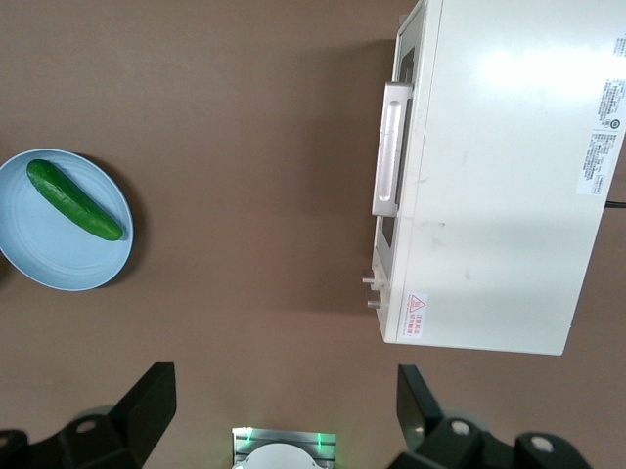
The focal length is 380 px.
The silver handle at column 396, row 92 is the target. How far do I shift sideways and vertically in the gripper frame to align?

8.5cm to the right, 16.4cm up.

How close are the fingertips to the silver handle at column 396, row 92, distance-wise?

29.6cm.

